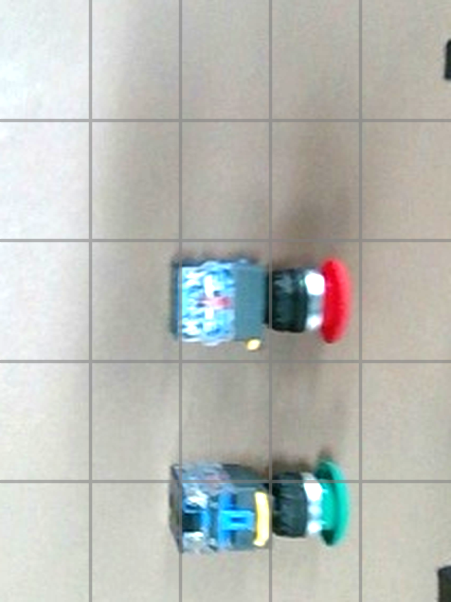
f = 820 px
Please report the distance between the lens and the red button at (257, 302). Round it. Around 0.36 m.
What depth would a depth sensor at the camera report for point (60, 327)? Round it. Around 0.37 m.
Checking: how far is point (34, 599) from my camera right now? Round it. Around 0.39 m.
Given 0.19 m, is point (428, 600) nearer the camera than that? No.
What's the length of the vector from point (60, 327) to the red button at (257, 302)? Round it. Around 0.09 m.
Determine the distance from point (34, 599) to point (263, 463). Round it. Around 0.13 m.
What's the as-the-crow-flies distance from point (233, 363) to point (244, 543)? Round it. Around 0.08 m.
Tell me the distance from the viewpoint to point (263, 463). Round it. Around 0.40 m.
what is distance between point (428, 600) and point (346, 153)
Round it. Around 0.23 m.
